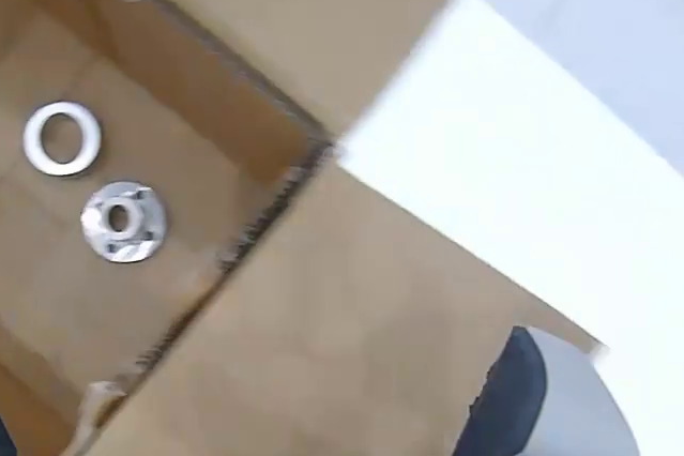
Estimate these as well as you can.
If the photo were rotated 360 degrees, which side would the round metal flange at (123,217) end up on, left or right?
Left.
If the camera pans right, does the round metal flange leave the frame later or earlier than whatever is at the centre right now?
Earlier.
